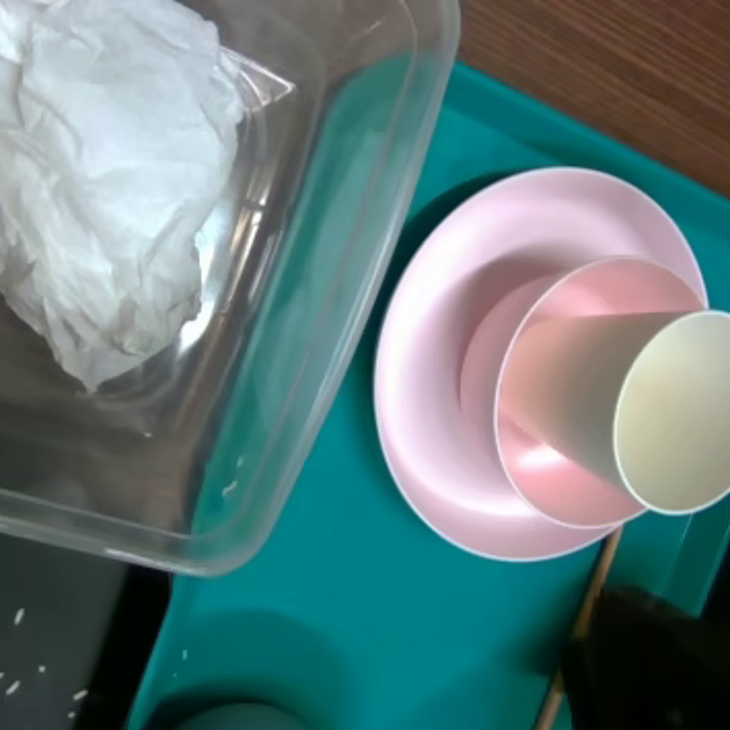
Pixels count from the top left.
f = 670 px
Test item: indicate whether the napkin at x=58, y=167 is located left or right of the gripper. Reply in plain English. Hmm, left.
What's the approach distance from the fingertips to the napkin at x=58, y=167? Reply in plain English. About 6.4 in along the axis.
